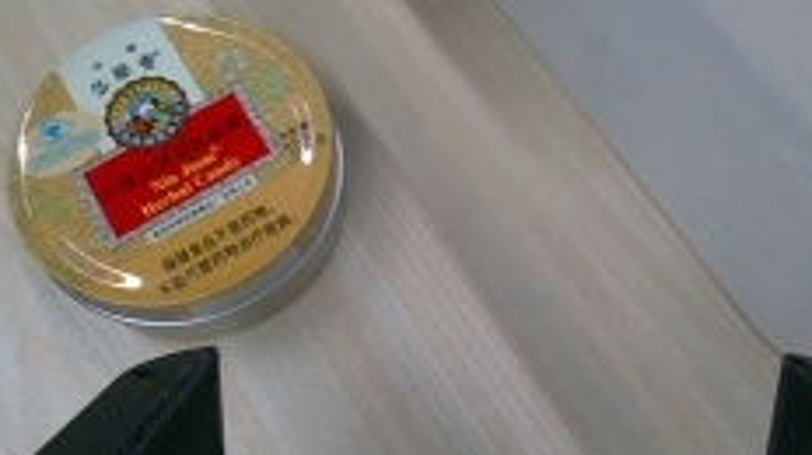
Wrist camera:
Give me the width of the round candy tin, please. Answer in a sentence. The physical width of the round candy tin comes out to 6.9 centimeters.
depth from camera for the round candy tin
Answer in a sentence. In this image, the depth of the round candy tin is roughly 15.8 centimeters.
